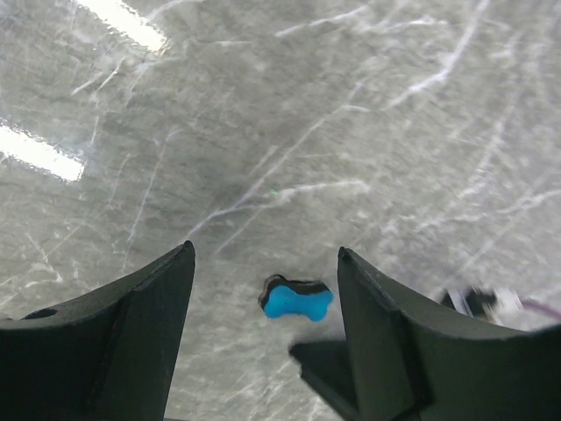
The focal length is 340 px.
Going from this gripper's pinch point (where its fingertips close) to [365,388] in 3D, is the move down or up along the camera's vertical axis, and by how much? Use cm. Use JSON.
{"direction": "down", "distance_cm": 3.3}

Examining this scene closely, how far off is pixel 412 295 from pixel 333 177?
0.794 ft

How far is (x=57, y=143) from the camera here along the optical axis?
0.231m

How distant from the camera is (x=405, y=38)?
0.303 metres

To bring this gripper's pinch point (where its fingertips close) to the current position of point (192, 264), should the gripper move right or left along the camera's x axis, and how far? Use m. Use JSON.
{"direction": "left", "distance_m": 0.031}

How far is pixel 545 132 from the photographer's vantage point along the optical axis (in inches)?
16.65

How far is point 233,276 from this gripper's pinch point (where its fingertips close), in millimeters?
182

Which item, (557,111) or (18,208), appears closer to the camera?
(18,208)

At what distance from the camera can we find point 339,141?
315mm

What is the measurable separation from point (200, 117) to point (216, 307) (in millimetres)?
176

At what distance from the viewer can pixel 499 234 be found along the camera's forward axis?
1.508 ft

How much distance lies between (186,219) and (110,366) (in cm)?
21.5

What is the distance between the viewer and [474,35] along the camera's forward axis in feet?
1.084

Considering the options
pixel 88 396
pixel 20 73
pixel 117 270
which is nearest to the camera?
pixel 88 396

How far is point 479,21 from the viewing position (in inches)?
12.88

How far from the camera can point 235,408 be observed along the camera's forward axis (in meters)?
0.386

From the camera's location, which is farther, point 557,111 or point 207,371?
point 557,111

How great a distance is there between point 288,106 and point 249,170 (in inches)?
2.46

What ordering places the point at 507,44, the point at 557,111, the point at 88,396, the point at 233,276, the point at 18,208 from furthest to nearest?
the point at 557,111 > the point at 507,44 > the point at 233,276 > the point at 18,208 > the point at 88,396

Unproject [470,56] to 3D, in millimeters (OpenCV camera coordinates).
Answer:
(190, -155, 338)

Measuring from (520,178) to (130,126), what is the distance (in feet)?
1.500

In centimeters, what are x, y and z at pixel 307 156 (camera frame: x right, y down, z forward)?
(2.5, -5.0, 30.7)

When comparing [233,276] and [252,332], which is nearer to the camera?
[233,276]

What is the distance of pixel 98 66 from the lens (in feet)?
0.739

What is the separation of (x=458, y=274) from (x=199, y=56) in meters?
0.413

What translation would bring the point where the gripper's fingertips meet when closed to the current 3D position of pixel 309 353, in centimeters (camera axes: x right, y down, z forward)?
(2.9, 8.7, 10.6)

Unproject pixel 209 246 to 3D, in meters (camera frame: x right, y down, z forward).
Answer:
(-0.061, 0.029, 0.302)
